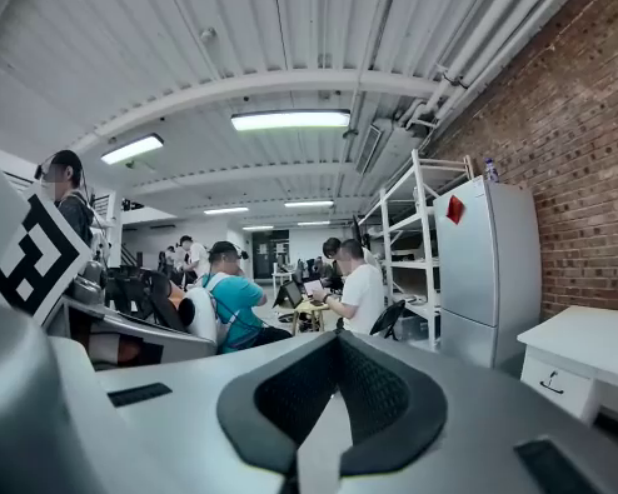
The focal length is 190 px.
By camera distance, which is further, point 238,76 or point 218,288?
point 238,76

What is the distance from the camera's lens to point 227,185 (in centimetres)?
393.6

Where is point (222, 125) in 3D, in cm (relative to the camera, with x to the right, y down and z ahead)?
(-119.6, -157.4, 218.4)

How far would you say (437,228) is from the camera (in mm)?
1182

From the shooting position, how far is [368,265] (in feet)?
4.404

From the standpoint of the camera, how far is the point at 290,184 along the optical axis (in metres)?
4.059

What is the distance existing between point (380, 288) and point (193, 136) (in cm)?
308.7

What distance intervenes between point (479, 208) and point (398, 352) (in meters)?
1.136

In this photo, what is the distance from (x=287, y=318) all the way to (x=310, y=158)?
107.92 inches

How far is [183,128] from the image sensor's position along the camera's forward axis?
2.124 m

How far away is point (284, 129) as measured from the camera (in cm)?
233.5

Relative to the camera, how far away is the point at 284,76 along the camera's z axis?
1.390 metres

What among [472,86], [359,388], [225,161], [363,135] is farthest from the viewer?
[225,161]

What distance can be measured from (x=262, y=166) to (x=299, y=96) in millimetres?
1787

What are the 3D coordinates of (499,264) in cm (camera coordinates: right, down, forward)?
(97.6, 10.3, 68.8)

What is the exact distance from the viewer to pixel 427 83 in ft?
4.231

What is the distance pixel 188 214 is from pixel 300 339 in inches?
220.56

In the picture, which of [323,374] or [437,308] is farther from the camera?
[437,308]

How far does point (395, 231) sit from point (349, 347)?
2366 millimetres

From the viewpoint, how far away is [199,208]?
466.3cm

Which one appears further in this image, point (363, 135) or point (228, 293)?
point (363, 135)

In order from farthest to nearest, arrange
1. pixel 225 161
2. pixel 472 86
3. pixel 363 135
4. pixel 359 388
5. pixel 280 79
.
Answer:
pixel 225 161, pixel 363 135, pixel 280 79, pixel 472 86, pixel 359 388

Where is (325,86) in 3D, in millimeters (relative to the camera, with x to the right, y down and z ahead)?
(107, -1471, 1418)
